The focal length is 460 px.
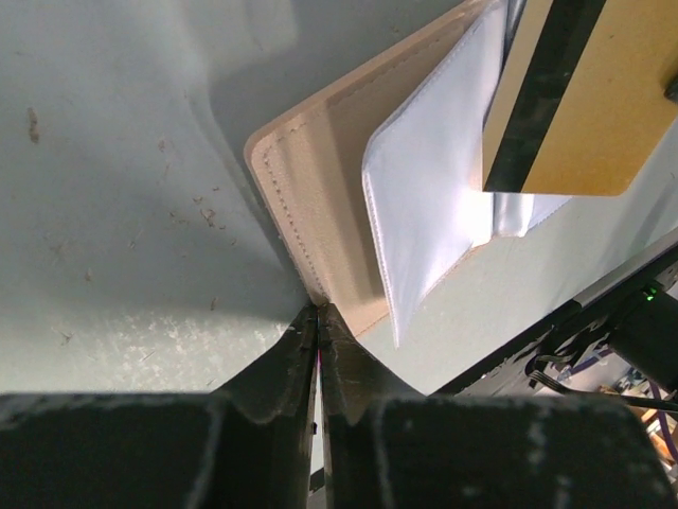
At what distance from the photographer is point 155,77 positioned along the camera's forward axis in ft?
0.260

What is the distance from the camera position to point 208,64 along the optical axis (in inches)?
3.28

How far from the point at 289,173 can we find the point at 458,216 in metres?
0.069

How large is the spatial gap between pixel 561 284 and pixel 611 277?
0.083 meters

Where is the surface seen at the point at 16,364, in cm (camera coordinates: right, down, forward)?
(-7.2, 2.4, 9.7)

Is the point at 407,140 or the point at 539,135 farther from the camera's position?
the point at 539,135

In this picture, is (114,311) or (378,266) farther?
(378,266)

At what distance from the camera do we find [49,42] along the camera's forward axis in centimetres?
6.7

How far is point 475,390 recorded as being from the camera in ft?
1.020

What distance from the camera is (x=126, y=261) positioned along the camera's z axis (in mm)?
98

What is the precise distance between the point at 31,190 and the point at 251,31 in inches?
1.94

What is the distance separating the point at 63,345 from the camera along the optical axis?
0.333ft

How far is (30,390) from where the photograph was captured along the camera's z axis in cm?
10.4

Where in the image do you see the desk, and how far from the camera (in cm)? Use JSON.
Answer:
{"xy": [27, 212], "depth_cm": 8.0}

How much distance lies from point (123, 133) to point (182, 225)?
0.025 m

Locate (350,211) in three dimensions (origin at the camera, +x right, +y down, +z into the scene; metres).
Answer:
(0.003, -0.012, 0.127)

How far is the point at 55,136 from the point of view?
0.075 meters

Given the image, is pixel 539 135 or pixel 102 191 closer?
pixel 102 191
